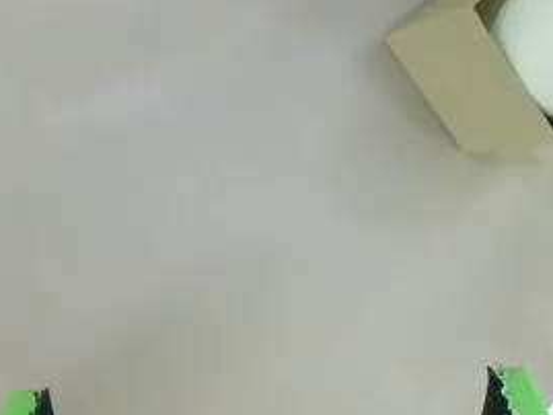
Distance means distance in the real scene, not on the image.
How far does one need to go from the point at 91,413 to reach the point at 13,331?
0.058 m

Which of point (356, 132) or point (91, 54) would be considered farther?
point (356, 132)

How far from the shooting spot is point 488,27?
34.2 centimetres

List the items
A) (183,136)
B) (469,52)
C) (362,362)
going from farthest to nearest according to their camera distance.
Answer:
1. (362,362)
2. (183,136)
3. (469,52)

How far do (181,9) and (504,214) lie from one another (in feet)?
0.733

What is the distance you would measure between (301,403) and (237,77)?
17.9 centimetres

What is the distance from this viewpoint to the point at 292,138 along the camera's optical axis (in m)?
0.393

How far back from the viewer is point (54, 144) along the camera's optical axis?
354 mm

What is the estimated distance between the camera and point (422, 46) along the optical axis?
37.9 cm

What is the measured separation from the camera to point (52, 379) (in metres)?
0.357

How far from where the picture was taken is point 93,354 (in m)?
0.363

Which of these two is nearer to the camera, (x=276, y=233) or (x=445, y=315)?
(x=276, y=233)

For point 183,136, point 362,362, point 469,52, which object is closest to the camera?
point 469,52

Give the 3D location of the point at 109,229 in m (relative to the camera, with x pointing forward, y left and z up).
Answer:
(0.364, 0.083, -0.011)

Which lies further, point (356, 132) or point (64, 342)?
point (356, 132)

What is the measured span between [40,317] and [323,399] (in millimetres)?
160

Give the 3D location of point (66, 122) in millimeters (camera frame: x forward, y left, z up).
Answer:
(356, 103, 42)

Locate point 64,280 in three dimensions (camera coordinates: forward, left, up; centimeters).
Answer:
(35.8, 10.5, -3.6)

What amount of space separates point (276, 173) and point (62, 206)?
112mm

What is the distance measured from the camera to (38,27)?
35.0 centimetres

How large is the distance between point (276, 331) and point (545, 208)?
18.8 cm

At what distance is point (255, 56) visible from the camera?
1.264 ft

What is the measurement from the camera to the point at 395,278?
0.414 meters
